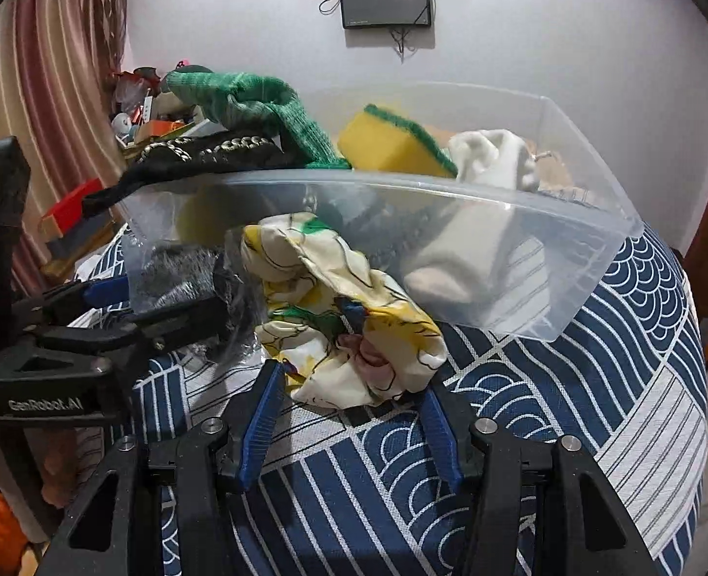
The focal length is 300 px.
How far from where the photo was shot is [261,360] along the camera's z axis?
13.7 centimetres

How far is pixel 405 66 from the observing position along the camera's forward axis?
1.12 m

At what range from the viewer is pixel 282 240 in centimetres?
9.7

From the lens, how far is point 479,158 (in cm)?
13.7

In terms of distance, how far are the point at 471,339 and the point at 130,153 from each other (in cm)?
183.1

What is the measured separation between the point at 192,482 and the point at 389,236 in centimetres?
9.4

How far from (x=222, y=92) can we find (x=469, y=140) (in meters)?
0.13

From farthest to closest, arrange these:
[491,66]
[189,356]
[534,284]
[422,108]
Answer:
[491,66]
[422,108]
[189,356]
[534,284]

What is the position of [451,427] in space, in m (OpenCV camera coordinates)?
(0.029, 0.040, 0.078)

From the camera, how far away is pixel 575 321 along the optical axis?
118 millimetres

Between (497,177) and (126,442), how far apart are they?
0.569 ft

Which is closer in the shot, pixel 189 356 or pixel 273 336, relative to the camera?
pixel 273 336

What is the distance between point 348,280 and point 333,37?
5.104ft

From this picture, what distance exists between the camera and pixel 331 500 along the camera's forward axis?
9.4cm

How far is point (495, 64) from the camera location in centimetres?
98.3

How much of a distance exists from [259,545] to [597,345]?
6.76 inches

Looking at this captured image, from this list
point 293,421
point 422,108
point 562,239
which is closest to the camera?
point 562,239

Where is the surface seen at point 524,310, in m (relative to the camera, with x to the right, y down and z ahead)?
(0.069, 0.009, 0.108)

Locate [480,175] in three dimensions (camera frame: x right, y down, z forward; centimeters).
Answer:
(6.2, -5.5, 13.1)

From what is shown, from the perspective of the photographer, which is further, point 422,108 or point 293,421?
point 422,108

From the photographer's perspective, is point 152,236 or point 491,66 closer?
point 152,236

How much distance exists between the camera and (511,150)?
0.405ft

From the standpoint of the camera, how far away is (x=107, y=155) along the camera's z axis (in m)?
1.14
